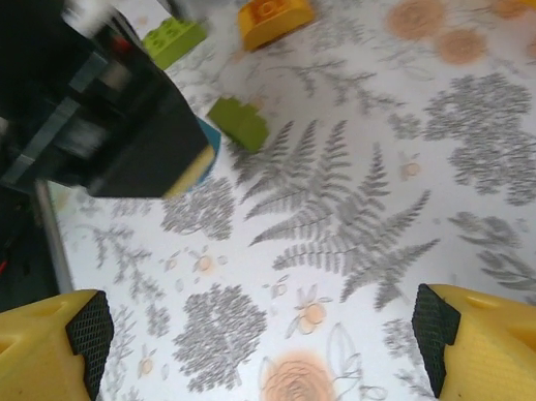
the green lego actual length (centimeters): 4.4
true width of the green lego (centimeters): 2.5
